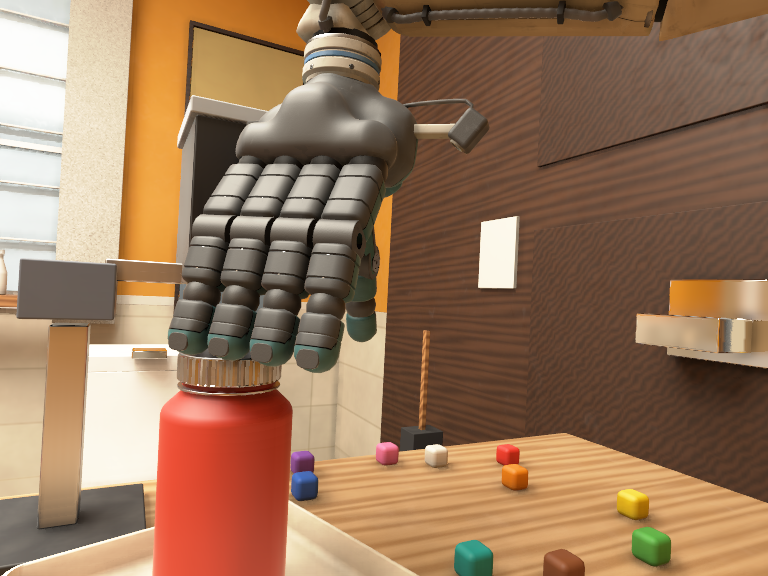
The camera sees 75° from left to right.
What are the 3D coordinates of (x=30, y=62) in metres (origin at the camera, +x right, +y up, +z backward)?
(-1.415, 0.902, -1.992)

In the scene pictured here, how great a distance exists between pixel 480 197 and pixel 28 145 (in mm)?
1813

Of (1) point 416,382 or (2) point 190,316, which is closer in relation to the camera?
(2) point 190,316

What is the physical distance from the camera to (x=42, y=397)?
6.670 feet

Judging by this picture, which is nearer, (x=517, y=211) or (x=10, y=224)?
(x=517, y=211)

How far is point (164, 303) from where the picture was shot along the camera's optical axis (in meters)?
2.235

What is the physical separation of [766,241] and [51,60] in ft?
8.084

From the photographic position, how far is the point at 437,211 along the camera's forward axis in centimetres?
157.3

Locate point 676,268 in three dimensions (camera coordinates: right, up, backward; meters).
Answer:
(0.510, 0.034, -0.868)

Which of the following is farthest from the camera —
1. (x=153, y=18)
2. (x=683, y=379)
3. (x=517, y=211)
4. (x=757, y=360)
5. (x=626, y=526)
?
(x=153, y=18)

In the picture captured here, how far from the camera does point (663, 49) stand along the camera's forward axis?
0.910 meters

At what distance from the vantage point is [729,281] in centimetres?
77.3

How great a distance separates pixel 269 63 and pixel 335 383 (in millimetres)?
1633

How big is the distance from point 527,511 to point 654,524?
0.431 ft

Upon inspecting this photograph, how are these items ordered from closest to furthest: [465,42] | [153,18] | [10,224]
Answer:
[465,42] → [10,224] → [153,18]

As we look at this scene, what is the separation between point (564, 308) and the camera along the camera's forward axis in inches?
42.74

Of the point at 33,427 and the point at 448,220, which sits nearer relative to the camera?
the point at 448,220

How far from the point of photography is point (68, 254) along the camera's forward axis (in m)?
1.999

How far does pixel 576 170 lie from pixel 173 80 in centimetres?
191.7

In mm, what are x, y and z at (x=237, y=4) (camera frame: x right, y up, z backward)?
(-697, 1348, -2367)

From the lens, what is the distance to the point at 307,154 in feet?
1.095

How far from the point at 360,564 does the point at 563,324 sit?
32.08 inches

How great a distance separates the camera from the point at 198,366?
12.17 inches
